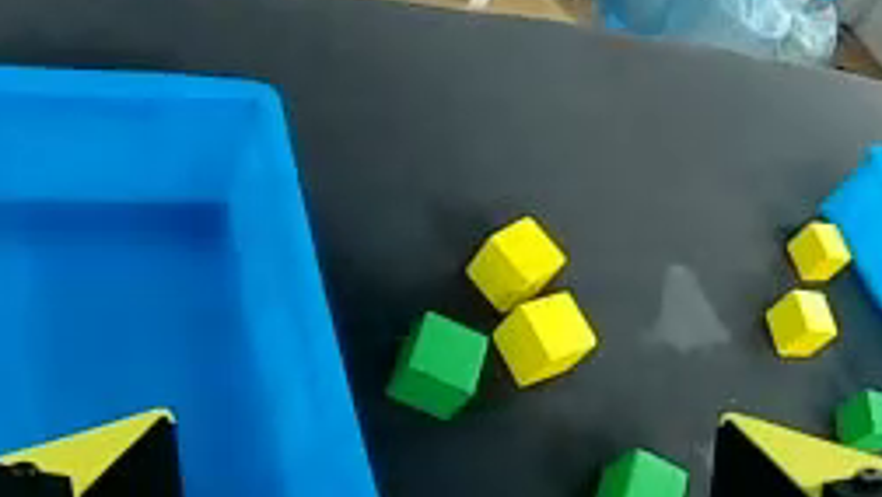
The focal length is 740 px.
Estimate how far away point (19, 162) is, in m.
0.269
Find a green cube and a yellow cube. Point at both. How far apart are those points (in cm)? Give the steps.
Green cube: pixel (638, 491), depth ≈ 27.9 cm
Yellow cube: pixel (544, 334), depth ≈ 31.9 cm
Difference across the image ≈ 7.2 cm
Depth difference = 31.9 - 27.9 = 4.0 cm
Distance = sqrt(difference across the image^2 + depth difference^2) = sqrt(7.2^2 + 4.0^2) = 8.2 cm
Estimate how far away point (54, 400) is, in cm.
23.7
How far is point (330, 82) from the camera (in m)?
0.415
